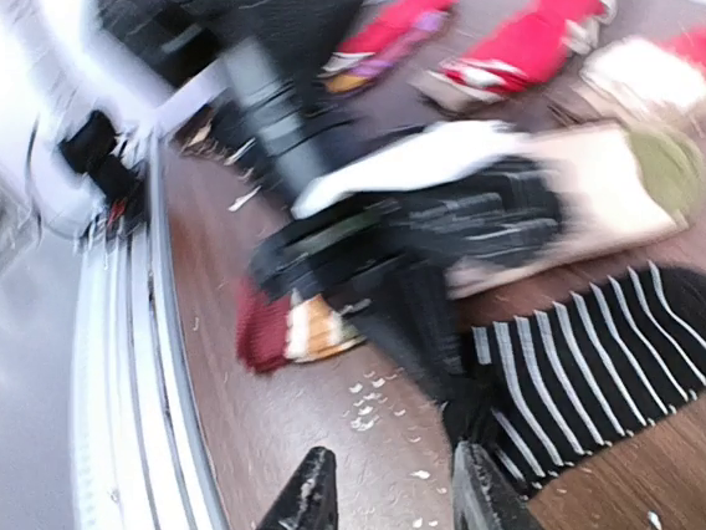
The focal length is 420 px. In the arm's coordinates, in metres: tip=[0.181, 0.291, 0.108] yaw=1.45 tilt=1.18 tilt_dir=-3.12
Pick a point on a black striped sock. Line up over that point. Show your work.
Black striped sock: pixel (588, 371)
Spot straight below the gripper: (470, 504)
Offset right in the picture ~ 0.064 m
Offset up in the picture ~ 0.052 m
Picture right, in the arm's axes = (cos(yaw), sin(yaw)) = (cos(1.45), sin(1.45)) = (0.121, 0.993)
Picture up, in the arm's axes = (-sin(yaw), cos(yaw)) = (-0.993, 0.121)
Move = offset right * picture right + offset up * picture up = 0.064 * (0.121, 0.993) + 0.052 * (-0.993, 0.121) = (-0.044, 0.070) m
Goal = tip + move = (0.181, 0.291) + (-0.044, 0.070) = (0.137, 0.361) m
Length of the move = sqrt((-0.044)**2 + 0.070**2) = 0.083 m
Lined up before the move (within 0.02 m)? 0.083 >= 0.02, so no
